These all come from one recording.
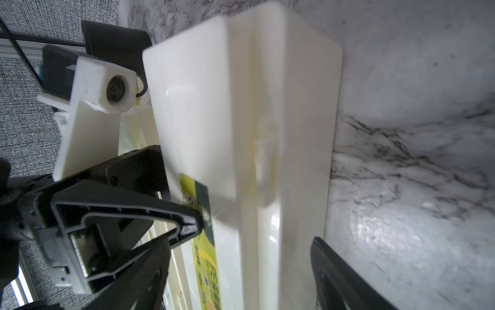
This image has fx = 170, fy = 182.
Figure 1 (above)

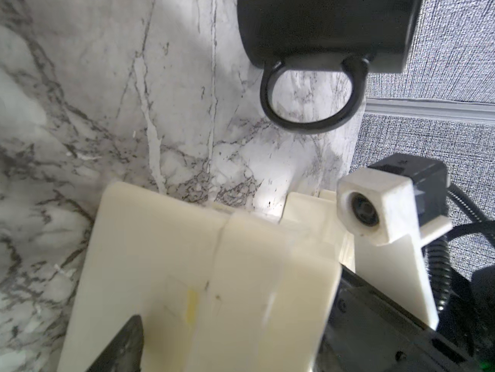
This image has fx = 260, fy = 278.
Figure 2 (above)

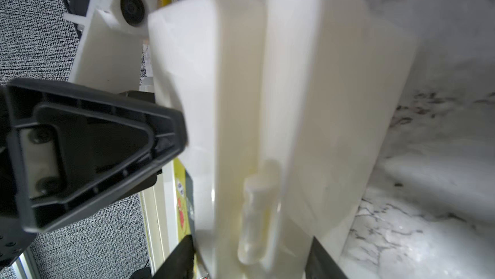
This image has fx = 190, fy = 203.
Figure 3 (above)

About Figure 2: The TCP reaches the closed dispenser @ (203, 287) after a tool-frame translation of 1 cm to the left, 2 cm up and 0 cm back.
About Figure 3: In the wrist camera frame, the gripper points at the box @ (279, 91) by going up.
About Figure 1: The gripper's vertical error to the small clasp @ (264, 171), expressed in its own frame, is 4 cm up.
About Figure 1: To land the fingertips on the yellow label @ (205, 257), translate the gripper 3 cm to the left, 3 cm down and 1 cm forward.
